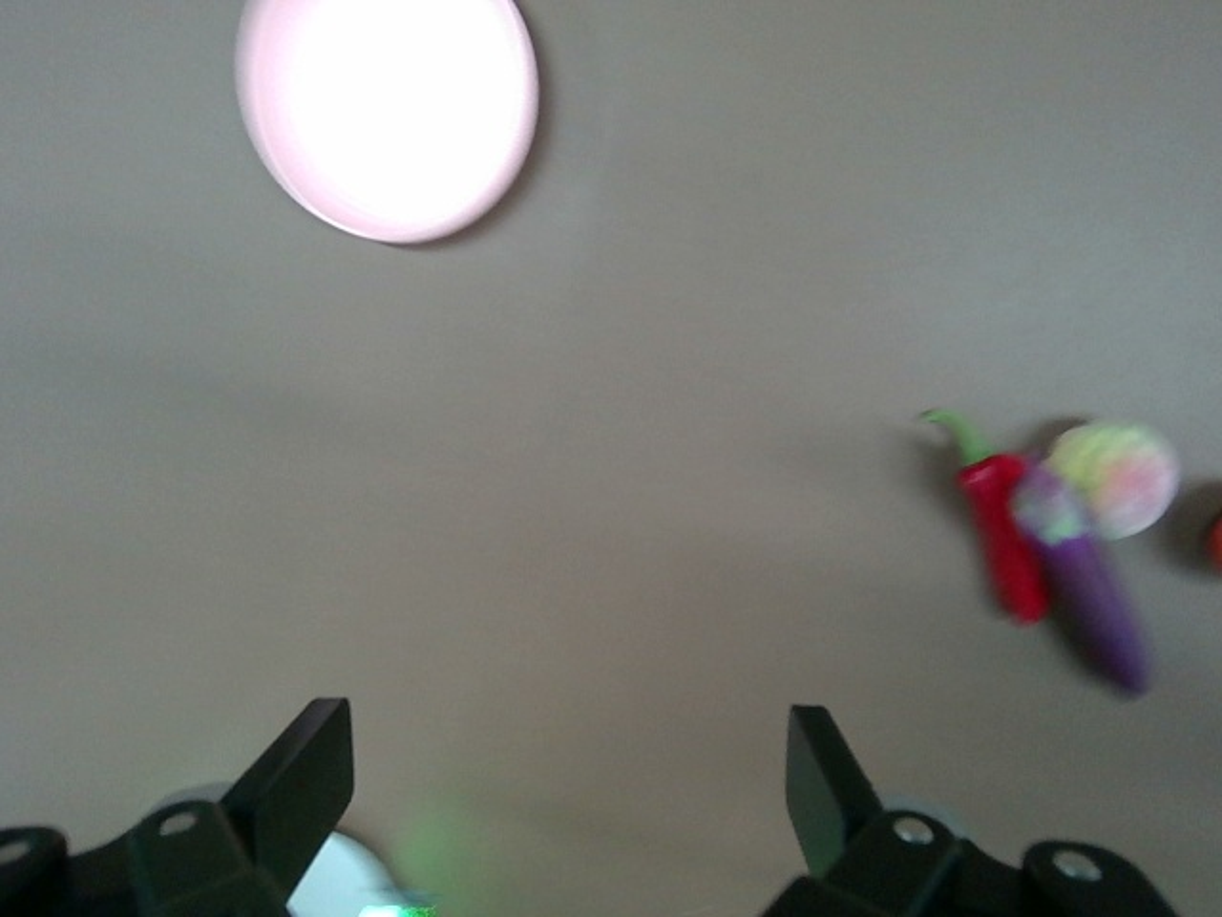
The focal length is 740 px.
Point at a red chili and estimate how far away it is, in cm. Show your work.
Position in the image: (990, 472)
Edge pixels: (966, 419), (1045, 613)
Apparent span = √((1045 − 966)² + (613 − 419)²) = 209 px
Physical span ≈ 15.4 cm
Depth = focal length × physical span / apparent span = 740 × 15.4 / 209 = 54.5 cm
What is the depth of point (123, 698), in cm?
64.9
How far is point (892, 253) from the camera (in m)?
0.52
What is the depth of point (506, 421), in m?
0.56
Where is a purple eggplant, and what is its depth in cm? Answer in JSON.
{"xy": [1051, 514], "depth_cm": 47.3}
